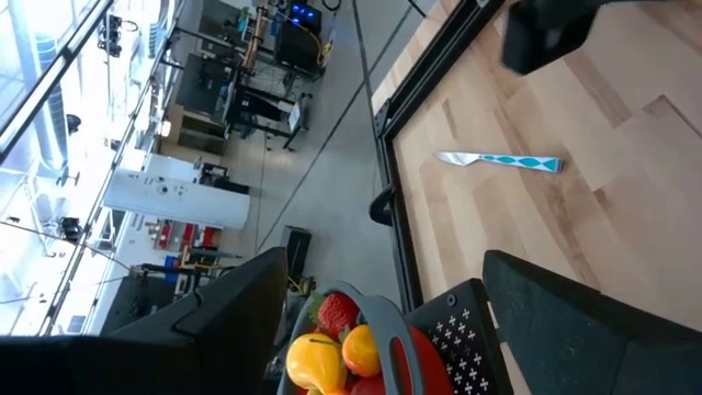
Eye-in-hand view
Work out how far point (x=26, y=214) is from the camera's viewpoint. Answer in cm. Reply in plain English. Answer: The depth of point (x=26, y=214) is 370.5 cm.
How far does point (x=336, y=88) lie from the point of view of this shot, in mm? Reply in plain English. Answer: The z-distance from the camera to point (x=336, y=88) is 3782 mm.
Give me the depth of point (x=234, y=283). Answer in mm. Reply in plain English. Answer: From where the picture was taken, point (x=234, y=283) is about 79 mm away.
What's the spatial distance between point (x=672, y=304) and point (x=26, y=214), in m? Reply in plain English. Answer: Point (x=672, y=304) and point (x=26, y=214) sit about 5.048 m from each other.
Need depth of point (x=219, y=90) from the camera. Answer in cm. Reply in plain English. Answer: Point (x=219, y=90) has a depth from the camera of 384.0 cm.
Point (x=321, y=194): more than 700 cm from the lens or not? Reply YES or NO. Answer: NO
